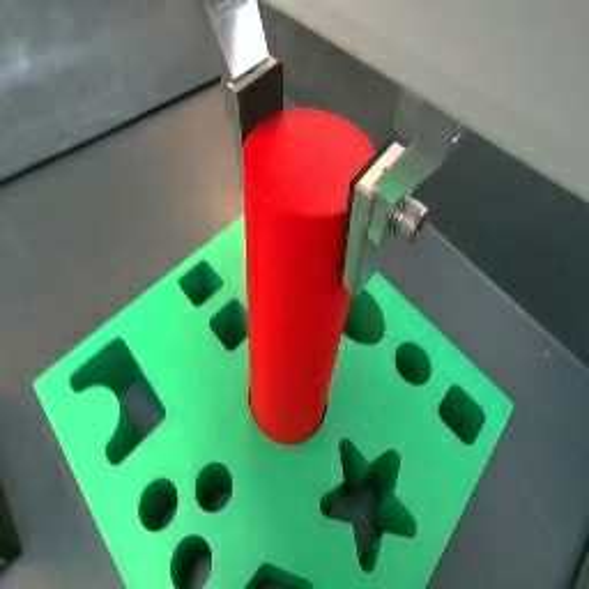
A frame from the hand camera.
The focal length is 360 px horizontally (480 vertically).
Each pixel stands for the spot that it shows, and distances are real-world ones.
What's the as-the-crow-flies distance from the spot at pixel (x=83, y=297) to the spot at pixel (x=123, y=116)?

about 200 millimeters

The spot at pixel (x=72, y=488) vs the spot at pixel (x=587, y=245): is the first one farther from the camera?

no

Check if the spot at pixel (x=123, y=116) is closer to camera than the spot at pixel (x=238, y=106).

no

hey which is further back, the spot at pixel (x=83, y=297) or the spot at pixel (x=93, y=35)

the spot at pixel (x=93, y=35)

